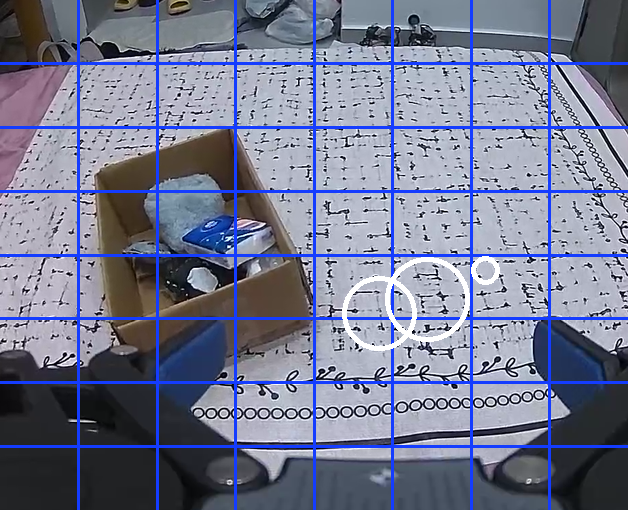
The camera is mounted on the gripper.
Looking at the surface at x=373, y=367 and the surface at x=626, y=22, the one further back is the surface at x=626, y=22.
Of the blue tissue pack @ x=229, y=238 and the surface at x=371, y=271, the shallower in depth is the blue tissue pack @ x=229, y=238.
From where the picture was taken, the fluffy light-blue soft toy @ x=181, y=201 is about 46 centimetres away.
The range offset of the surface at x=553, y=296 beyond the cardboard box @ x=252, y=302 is 8 centimetres.
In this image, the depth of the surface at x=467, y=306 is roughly 47 centimetres.
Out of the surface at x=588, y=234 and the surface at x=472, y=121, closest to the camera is the surface at x=588, y=234.
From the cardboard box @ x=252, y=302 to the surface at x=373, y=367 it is 12 centimetres.
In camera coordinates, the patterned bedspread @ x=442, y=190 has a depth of 58 centimetres.
